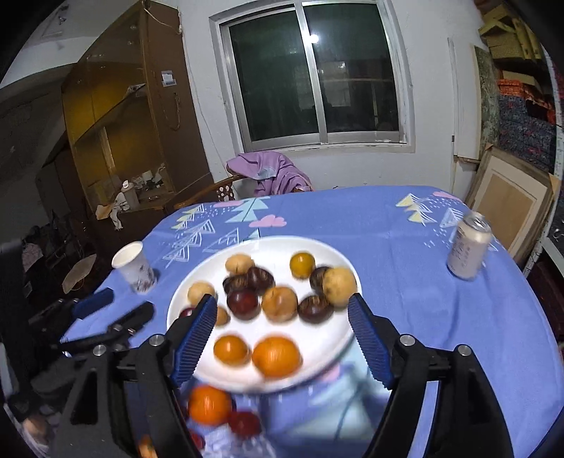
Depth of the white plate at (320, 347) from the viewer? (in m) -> 0.214
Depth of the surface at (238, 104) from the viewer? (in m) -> 1.256
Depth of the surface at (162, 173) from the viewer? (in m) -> 1.241
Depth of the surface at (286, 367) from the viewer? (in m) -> 0.174
